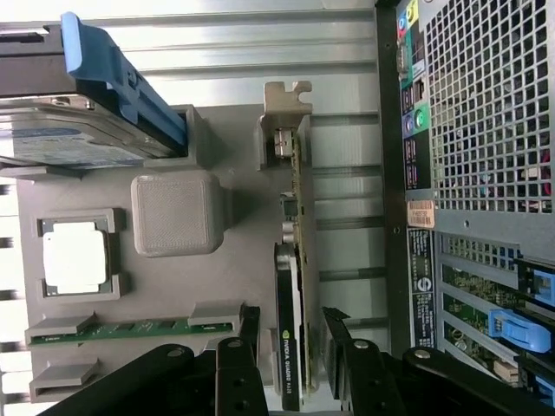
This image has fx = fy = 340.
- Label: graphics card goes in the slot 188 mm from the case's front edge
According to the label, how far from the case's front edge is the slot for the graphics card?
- 188 mm
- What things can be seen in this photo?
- A hard drive, a processor, a memory stick, a graphics card, a grey holder tray, a computer case and black gripper fingers are in view.
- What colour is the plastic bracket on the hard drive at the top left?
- Blue
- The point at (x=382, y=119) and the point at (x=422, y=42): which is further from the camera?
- The point at (x=382, y=119).
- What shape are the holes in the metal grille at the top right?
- The holes in the grille are roughly square.
